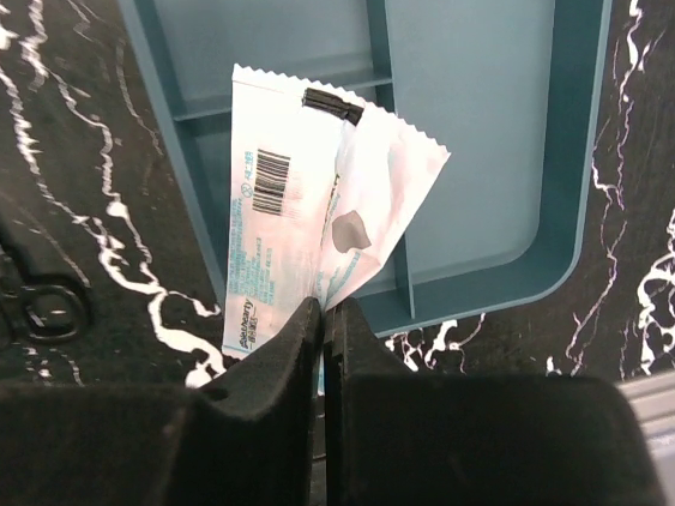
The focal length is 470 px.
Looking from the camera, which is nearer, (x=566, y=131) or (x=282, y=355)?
(x=282, y=355)

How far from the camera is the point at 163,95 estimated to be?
147 millimetres

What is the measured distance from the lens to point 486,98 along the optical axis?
191mm

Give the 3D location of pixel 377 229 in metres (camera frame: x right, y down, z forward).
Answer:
(0.010, -0.006, 0.121)

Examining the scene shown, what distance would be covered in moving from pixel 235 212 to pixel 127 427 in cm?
11.3

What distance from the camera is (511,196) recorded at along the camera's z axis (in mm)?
215

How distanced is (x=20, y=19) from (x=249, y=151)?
0.10 m

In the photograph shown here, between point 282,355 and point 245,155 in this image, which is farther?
point 245,155

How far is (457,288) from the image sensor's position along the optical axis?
22.3 centimetres

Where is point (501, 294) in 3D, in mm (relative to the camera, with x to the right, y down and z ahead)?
(76, 19, 216)

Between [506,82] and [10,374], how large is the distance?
0.833ft

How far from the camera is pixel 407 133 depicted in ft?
0.37

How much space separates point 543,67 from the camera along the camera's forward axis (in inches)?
7.43

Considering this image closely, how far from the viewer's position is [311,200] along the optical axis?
13.0 cm

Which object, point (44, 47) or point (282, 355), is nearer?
point (282, 355)

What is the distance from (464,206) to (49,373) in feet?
0.68

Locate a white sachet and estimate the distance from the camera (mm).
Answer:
(309,230), 135 mm

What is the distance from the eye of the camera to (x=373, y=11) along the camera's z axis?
0.535ft
